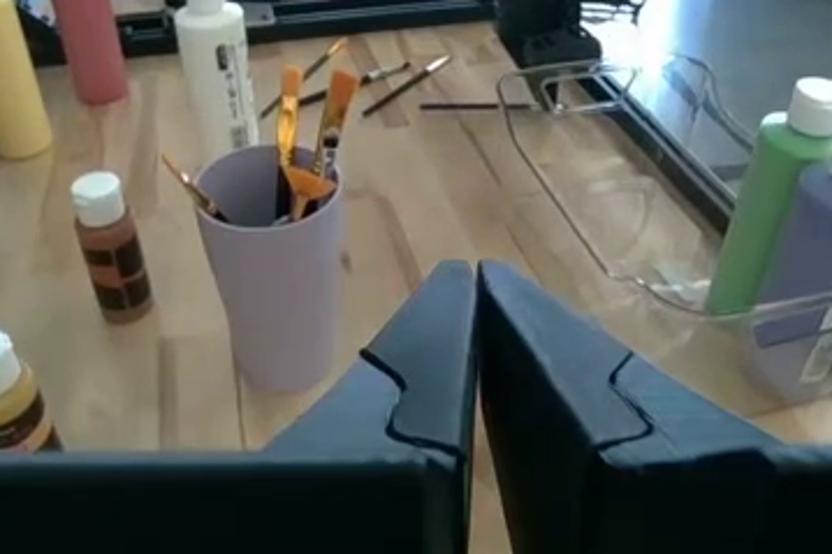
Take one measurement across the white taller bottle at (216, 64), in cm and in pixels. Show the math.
Actual size ≈ 4.3 cm
Edges: (186, 70), (246, 60)
Size in the image = √((246 − 186)² + (70 − 60)²) = 61 px
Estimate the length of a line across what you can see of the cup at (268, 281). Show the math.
Actual size ≈ 14.2 cm
Edges: (268, 144), (268, 388)
Size in the image = 388 − 144 = 244 px
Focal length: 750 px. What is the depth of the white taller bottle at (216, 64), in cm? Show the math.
Distance = focal length × actual size ÷ size in the image = 750 × 4.3 ÷ 61 = 52.9 cm
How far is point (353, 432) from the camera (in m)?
0.060
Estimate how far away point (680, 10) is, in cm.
292.7
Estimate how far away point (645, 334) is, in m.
0.478
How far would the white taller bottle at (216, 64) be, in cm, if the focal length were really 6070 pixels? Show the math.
Distance = focal length × actual size ÷ size in the image = 6070 × 4.3 ÷ 61 = 427.9 cm
